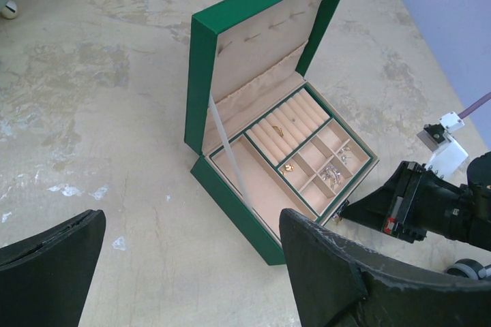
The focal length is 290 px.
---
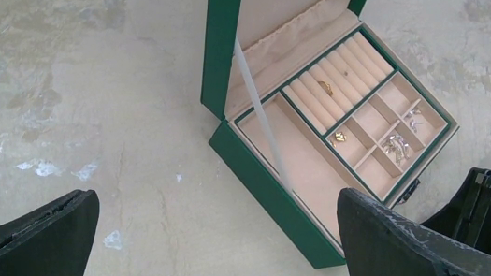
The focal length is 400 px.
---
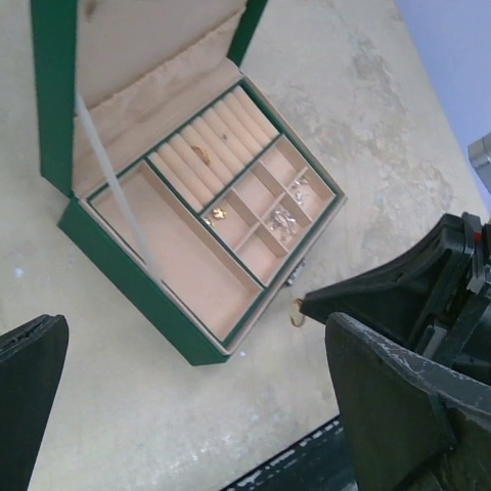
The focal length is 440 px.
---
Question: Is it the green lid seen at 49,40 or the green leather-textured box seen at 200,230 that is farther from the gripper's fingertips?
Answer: green leather-textured box

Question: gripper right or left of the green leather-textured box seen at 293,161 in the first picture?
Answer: left

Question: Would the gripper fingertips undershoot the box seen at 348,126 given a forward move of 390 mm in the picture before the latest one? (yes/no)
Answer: No.

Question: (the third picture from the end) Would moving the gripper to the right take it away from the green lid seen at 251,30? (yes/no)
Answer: No.

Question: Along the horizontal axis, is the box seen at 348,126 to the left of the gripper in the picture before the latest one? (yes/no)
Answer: No.

